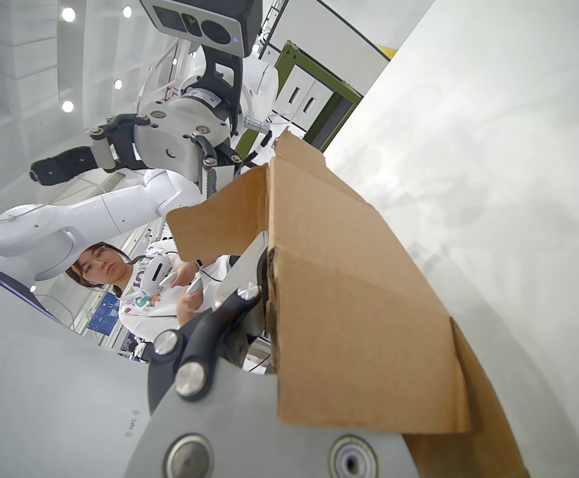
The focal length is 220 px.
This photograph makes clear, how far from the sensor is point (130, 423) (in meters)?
0.309

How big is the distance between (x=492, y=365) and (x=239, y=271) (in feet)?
0.616

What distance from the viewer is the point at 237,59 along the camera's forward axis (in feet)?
0.573

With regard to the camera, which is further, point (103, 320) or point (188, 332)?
point (103, 320)

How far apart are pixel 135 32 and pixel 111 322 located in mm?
5640

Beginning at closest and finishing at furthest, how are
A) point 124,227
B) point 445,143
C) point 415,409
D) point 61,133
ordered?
point 415,409, point 445,143, point 124,227, point 61,133

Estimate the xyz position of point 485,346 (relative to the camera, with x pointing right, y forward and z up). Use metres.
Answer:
(0.145, 0.143, -0.090)

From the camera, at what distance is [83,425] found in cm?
26.5

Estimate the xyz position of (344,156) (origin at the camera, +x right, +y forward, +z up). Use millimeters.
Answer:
(112, 421, 132)

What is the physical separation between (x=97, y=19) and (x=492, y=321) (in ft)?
18.361

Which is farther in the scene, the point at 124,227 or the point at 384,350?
the point at 124,227

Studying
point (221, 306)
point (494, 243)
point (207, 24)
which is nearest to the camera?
point (221, 306)

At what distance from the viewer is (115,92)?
161.28 inches

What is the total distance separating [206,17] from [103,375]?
0.501m

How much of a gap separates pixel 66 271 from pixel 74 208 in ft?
1.766

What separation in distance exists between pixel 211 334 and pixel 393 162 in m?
0.311

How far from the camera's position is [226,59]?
0.176 metres

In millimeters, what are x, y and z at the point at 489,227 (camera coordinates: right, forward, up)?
(169, 169, -3)

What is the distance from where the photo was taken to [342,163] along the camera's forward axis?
41.9 centimetres

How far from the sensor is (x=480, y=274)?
16.3cm

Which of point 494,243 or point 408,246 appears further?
point 408,246

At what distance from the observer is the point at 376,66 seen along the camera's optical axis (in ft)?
3.617

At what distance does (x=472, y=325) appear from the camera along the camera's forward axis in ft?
0.511
